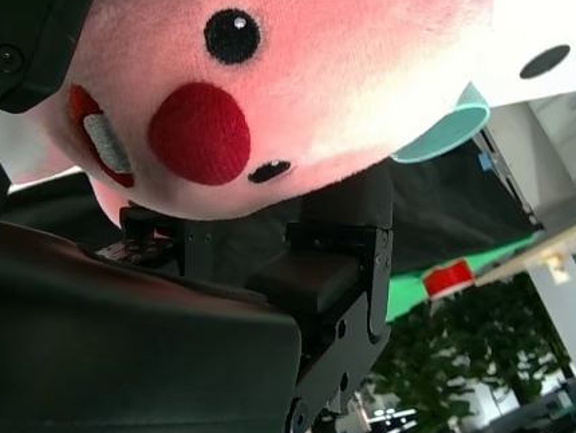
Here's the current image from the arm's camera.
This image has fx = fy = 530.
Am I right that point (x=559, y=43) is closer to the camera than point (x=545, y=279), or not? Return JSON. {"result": true}
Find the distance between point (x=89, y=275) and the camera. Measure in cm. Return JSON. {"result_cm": 6.5}
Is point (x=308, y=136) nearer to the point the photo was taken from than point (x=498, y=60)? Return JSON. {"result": true}
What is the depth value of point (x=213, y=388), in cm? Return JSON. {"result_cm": 7.4}
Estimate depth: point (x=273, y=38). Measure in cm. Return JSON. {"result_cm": 8.2}
